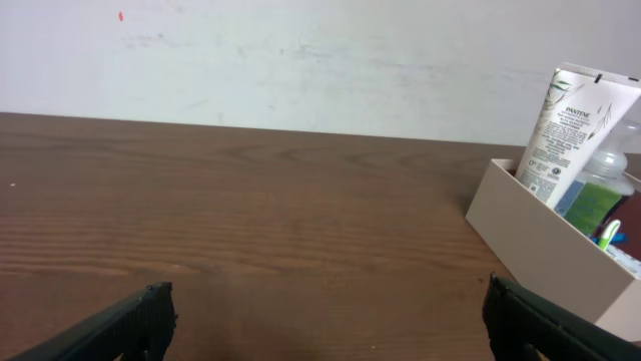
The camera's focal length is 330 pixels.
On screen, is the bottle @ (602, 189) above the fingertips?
Yes.
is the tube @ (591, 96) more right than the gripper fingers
Yes.
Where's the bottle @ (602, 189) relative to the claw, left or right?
Right.
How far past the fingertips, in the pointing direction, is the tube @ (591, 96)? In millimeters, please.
250 mm.
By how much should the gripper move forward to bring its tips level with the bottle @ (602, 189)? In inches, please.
9.9 in.
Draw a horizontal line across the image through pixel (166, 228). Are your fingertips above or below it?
Below.
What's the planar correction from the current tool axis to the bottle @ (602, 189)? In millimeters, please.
Right by 315 mm and down by 95 mm.
